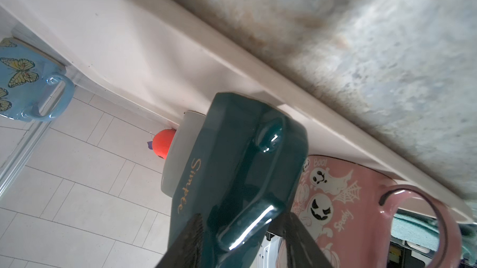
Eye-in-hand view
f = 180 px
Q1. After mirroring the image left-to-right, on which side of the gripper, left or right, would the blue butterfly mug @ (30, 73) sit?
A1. right

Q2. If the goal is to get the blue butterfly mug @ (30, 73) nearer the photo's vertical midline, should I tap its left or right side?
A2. left

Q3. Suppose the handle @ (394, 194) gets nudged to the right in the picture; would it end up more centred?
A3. no

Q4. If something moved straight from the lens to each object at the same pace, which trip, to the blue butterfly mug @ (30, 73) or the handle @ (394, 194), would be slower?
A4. the blue butterfly mug

